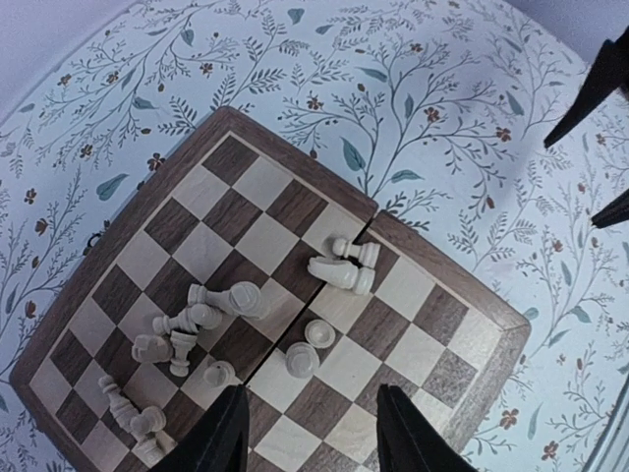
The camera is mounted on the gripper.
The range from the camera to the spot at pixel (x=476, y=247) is 9.5 inches.
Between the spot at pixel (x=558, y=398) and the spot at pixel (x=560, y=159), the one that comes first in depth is the spot at pixel (x=558, y=398).
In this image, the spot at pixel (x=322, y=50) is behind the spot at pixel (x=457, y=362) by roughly 4.1 inches.
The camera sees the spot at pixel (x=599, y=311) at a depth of 8.9 inches.
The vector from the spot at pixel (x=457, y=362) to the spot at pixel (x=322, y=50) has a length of 11.5 inches.
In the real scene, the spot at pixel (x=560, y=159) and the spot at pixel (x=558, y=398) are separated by 9.0 inches, point to point.
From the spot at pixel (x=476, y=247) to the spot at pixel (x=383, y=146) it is 4.3 inches.
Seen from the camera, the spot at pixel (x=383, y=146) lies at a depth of 10.4 inches.
